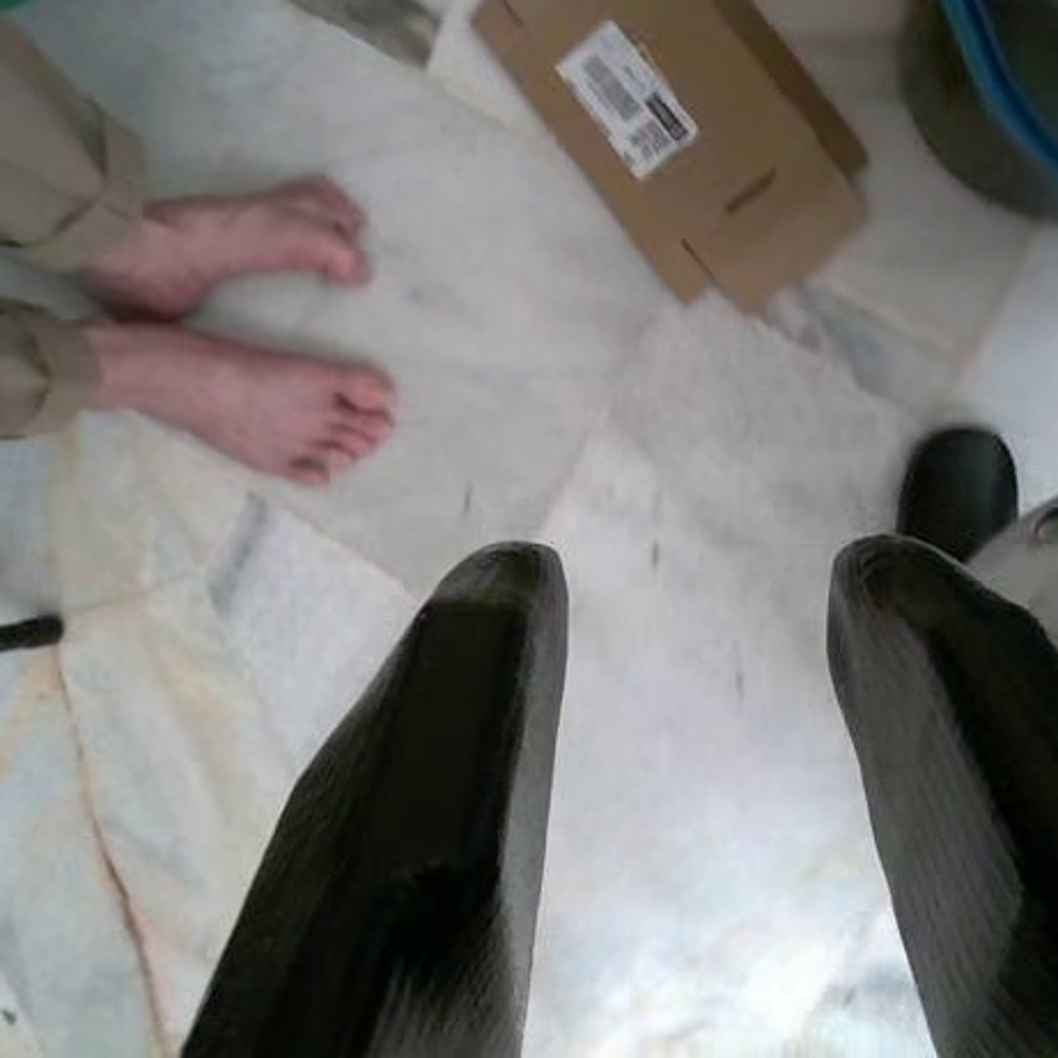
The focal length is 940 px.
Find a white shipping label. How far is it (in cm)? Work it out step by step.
Location: (625, 81)
Opposite edges: (585, 41), (669, 156)
Size in pixels = sqrt((669 - 585)^2 + (156 - 41)^2) = 142 px
Physical size ≈ 9.5 cm
Distance from the camera = focal length * physical size / size in pixels = 940 * 9.5 / 142 = 62.9 cm
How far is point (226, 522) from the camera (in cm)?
70.0
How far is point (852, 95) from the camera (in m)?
0.59
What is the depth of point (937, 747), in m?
0.07
